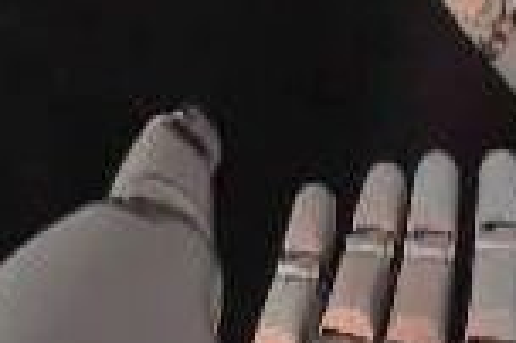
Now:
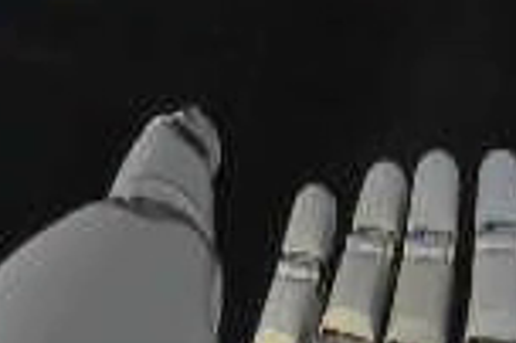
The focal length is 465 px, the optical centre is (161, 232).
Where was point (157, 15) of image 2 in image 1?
[163, 6]
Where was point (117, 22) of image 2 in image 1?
[122, 10]
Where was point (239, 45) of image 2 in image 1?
[242, 41]
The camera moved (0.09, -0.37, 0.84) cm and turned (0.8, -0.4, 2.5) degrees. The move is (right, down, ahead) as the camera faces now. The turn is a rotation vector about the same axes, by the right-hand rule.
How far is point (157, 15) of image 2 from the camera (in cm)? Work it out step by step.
Same point in image 1: (163, 6)
Lens distortion: too large to triangulate
Estimated depth ≈ 79.8 cm
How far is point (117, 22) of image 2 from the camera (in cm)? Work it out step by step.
Same point in image 1: (122, 10)
Lens distortion: too large to triangulate
Estimated depth ≈ 81.0 cm
